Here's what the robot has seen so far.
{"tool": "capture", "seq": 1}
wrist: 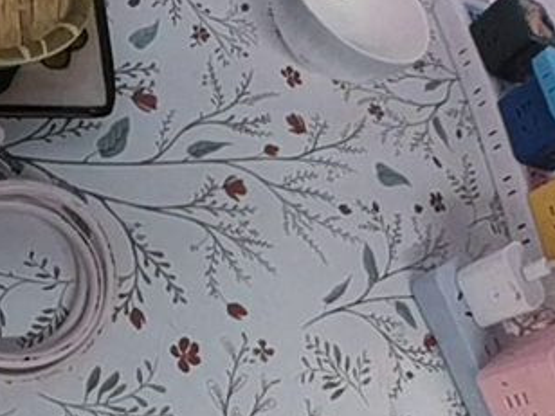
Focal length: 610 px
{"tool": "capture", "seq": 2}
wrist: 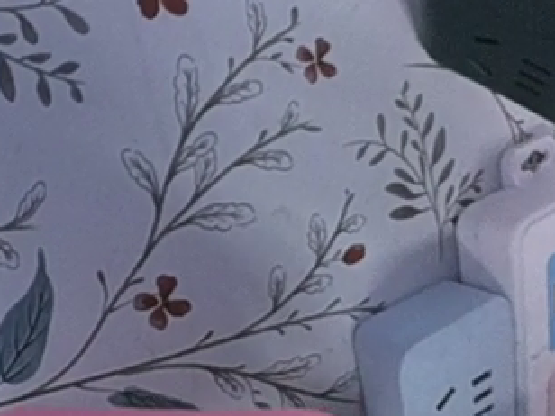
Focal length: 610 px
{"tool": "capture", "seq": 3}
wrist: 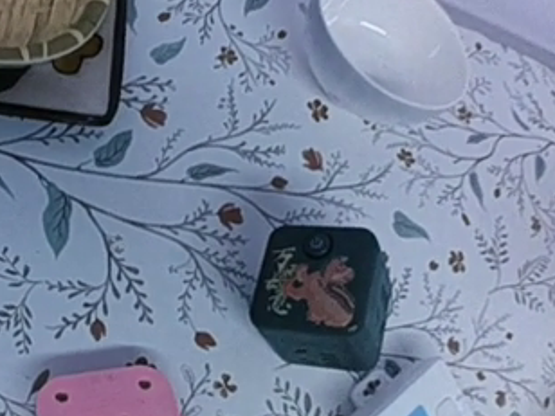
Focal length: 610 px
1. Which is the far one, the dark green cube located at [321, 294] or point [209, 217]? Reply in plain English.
That's point [209, 217].
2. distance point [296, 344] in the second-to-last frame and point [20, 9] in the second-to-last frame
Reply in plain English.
Estimated: 11.6 centimeters.
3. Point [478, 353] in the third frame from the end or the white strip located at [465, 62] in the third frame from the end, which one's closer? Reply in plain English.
Point [478, 353] in the third frame from the end, by the look of it.
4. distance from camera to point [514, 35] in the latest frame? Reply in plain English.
Around 58.0 centimeters.
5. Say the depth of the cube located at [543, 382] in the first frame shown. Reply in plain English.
32.7 centimeters.
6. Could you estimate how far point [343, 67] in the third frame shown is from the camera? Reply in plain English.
Maybe 35.8 centimeters.
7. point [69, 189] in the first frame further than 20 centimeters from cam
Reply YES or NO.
YES
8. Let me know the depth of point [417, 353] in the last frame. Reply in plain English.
Point [417, 353] in the last frame sits about 37.6 centimeters away.
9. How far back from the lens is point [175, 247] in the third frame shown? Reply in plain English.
Somewhere near 32.8 centimeters.
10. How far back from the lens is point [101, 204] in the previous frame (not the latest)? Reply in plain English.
I'd say 14.2 centimeters.
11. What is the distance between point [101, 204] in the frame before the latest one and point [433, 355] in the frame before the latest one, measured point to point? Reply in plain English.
Just about 9.7 centimeters.
